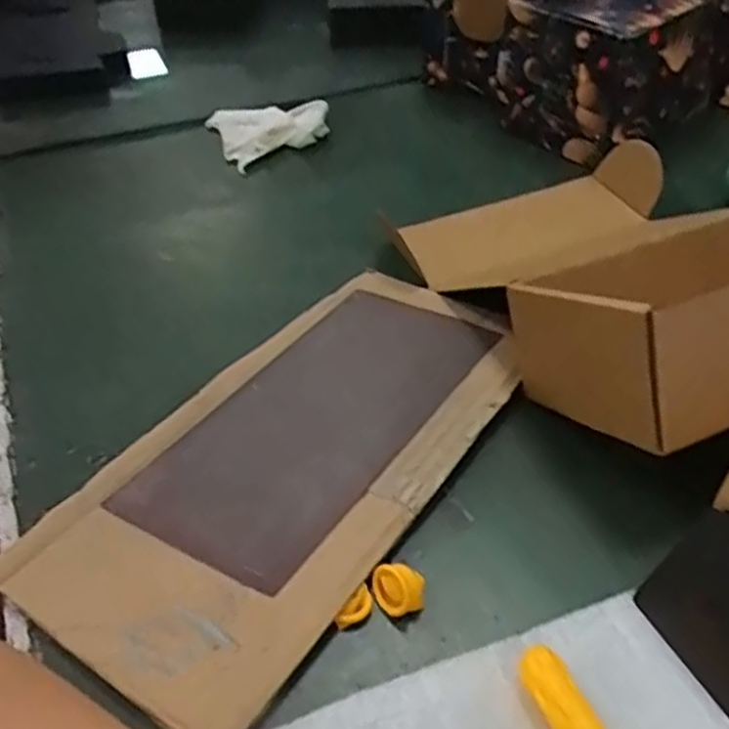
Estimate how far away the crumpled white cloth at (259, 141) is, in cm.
61.7
